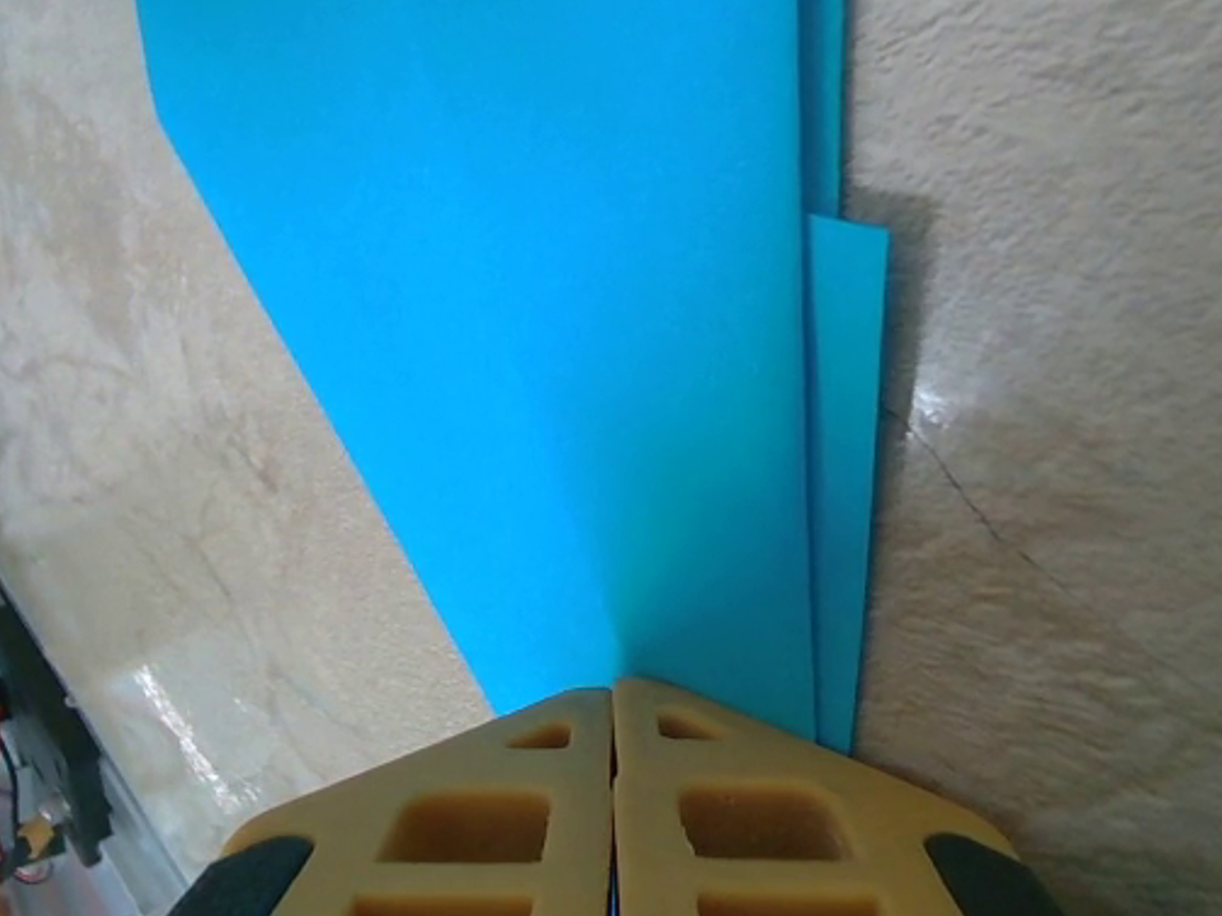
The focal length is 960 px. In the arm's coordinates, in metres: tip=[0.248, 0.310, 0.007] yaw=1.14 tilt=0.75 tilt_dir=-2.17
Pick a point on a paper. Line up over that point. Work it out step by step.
Paper: pixel (550, 244)
Spot straight below the gripper: (630, 722)
Gap right in the image ≈ -0.007 m
Gap up in the image ≈ 0.046 m
Image right, in the arm's axes = (cos(yaw), sin(yaw)) = (cos(1.14), sin(1.14)) = (0.418, 0.909)
Image up, in the arm's axes = (-sin(yaw), cos(yaw)) = (-0.909, 0.418)
Move = gap right × image right + gap up × image up = -0.007 × (0.418, 0.909) + 0.046 × (-0.909, 0.418) = (-0.045, 0.013) m
New position = tip + move = (0.248, 0.310) + (-0.045, 0.013) = (0.203, 0.323) m
Distance to move = √((-0.045)² + 0.013²) = 0.047 m
Lined up before moving (within 0.02 m)? 0.047 ≥ 0.02, so no
